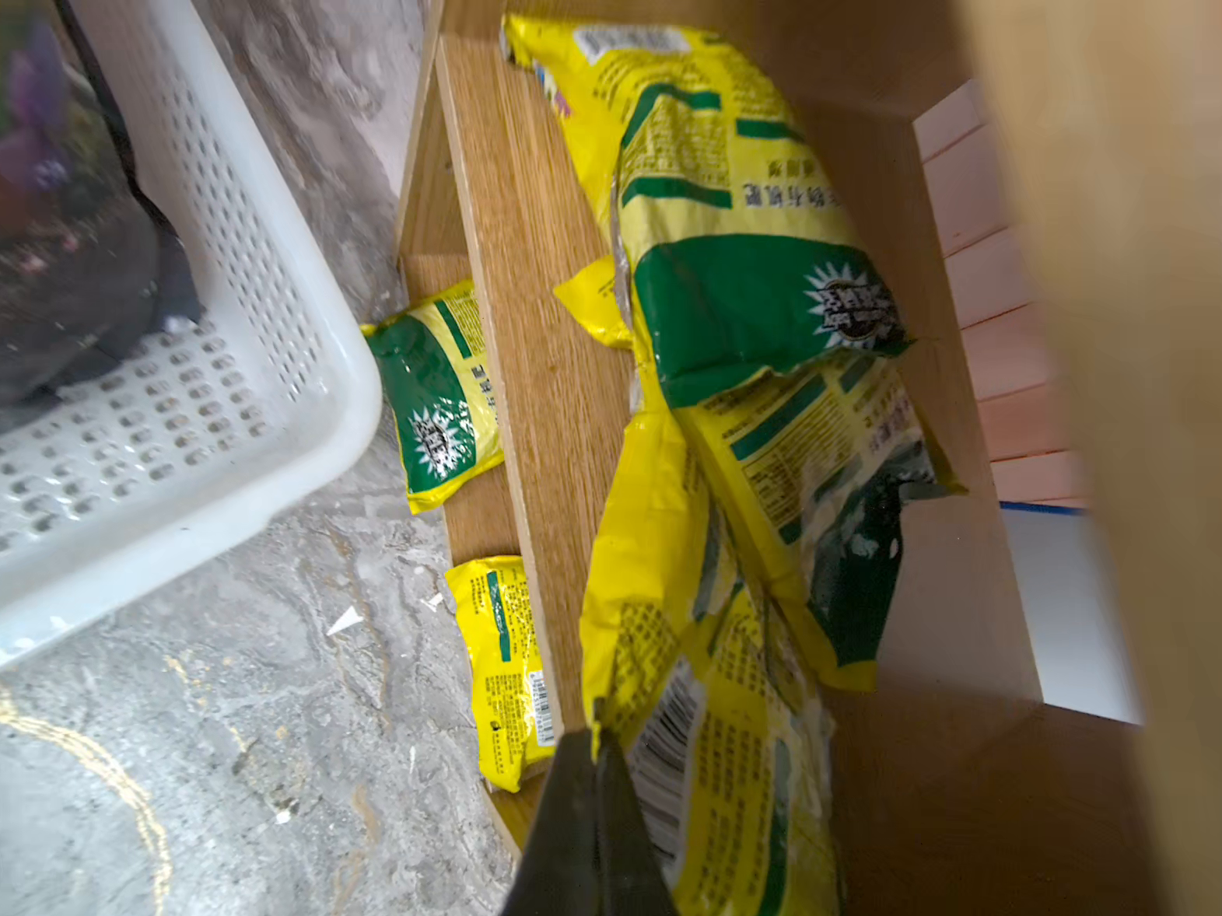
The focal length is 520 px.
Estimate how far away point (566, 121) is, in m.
0.181
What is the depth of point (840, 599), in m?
0.183
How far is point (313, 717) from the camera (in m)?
0.282
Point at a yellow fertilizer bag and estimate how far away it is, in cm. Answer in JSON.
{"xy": [490, 585], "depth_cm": 29.8}
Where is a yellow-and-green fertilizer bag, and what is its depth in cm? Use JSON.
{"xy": [428, 344], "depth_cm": 29.4}
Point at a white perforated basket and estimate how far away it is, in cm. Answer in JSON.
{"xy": [39, 526], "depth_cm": 24.6}
